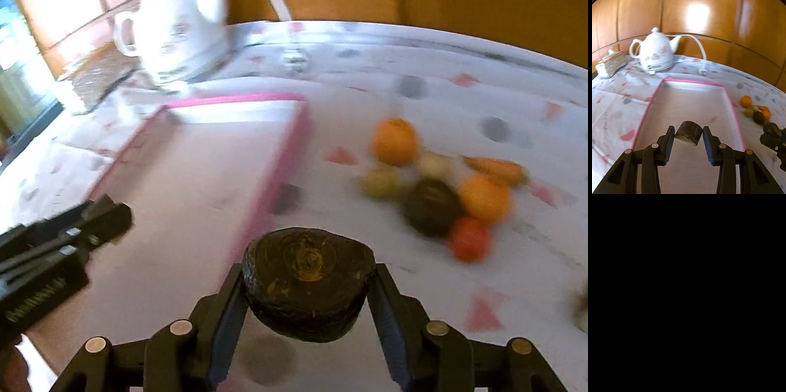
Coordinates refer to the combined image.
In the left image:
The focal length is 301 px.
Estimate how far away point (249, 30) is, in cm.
45.8
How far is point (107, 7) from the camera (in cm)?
56.0
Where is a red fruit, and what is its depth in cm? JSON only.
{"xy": [472, 239], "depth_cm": 16.4}
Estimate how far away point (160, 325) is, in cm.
17.0
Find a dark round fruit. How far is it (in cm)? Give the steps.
Position in the image: (308, 284)
Opposite edges: (242, 263), (364, 302)
Size in the image = sqrt((364 - 242)**2 + (302 - 263)**2) = 128 px
Actual size ~ 4.6 cm
Distance from the camera = focal length * actual size / size in the image = 301 * 4.6 / 128 = 10.8 cm
